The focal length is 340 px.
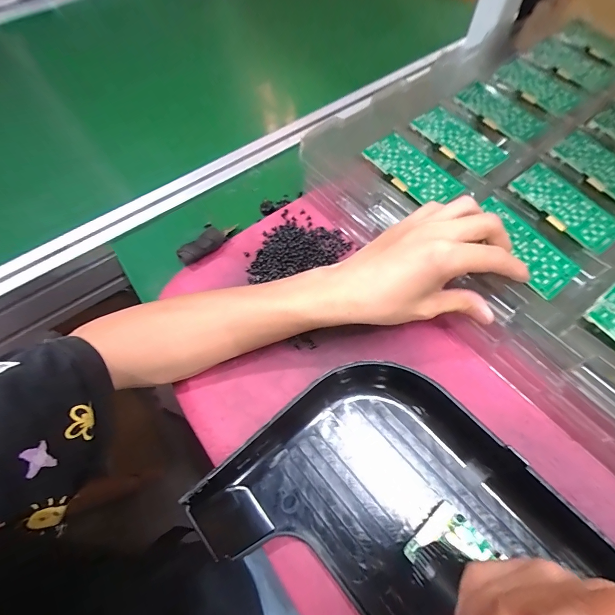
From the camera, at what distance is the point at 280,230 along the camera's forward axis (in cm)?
36.9

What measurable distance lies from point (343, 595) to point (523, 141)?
425 mm

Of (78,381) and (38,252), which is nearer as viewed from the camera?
(78,381)

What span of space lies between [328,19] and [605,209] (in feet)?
3.28

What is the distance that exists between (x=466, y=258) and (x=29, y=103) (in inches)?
34.61

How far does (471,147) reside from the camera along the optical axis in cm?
34.0

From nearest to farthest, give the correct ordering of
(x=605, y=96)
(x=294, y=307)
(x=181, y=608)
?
(x=294, y=307)
(x=181, y=608)
(x=605, y=96)

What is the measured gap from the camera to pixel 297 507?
0.25 metres

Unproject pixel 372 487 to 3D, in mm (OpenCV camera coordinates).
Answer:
(49, 136, 257)

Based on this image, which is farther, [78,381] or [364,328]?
[364,328]

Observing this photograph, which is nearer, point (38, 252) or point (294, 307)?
point (294, 307)

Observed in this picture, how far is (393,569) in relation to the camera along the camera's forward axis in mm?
231

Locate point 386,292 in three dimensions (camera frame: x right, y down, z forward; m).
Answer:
(0.056, -0.010, 0.239)

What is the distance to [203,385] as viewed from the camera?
300 mm

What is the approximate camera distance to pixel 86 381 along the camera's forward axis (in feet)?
0.86

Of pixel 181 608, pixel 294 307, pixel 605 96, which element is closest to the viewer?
pixel 294 307

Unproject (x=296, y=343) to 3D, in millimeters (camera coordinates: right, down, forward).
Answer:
(-11, 33, 313)

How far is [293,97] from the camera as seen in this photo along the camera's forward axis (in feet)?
4.12

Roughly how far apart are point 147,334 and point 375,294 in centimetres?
17.8

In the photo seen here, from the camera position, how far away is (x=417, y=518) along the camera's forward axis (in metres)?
0.24

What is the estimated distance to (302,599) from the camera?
235 millimetres

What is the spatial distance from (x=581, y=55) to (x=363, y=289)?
43.8cm

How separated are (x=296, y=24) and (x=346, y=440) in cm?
115.1
